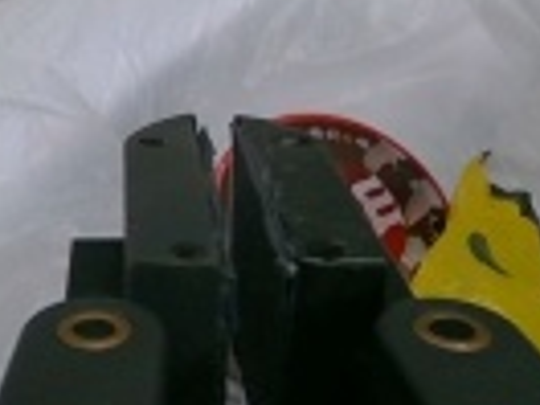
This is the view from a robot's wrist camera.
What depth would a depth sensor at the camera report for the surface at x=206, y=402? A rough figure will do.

approximately 0.08 meters

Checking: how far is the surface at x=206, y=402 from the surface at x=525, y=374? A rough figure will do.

approximately 0.03 meters

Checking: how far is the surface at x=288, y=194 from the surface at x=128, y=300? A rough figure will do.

approximately 0.02 meters

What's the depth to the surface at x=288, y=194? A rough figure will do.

approximately 0.09 meters

